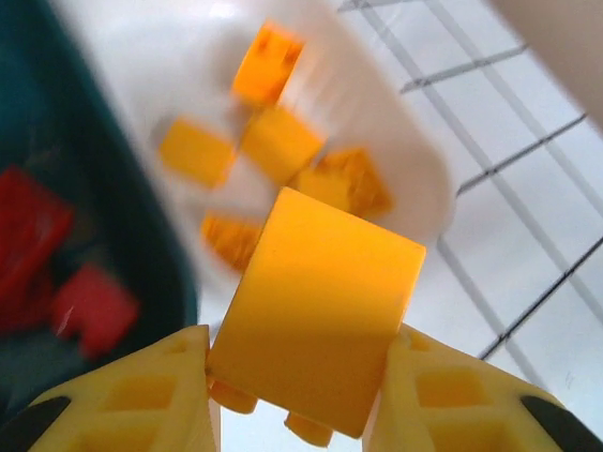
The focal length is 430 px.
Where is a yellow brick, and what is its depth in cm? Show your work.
Location: (315, 315)
Edge pixels: (280, 405), (360, 219)
Span in the image = sqrt((360 - 280)^2 + (405 - 219)^2) = 202 px
Real span ≈ 3.6 cm
Distance = focal length * real span / span in the image = 430 * 3.6 / 202 = 7.7 cm
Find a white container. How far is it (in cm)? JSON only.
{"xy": [165, 13], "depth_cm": 29.7}
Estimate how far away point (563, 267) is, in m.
0.339
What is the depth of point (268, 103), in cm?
27.5
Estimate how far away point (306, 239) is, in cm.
8.0
